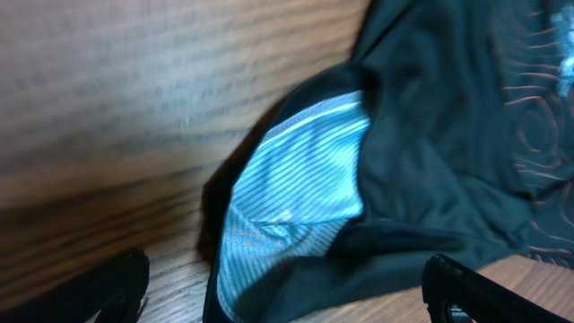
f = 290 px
The dark garment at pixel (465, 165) within 0.06m of the fingers' ends?
A) Yes
B) No
Answer:
B
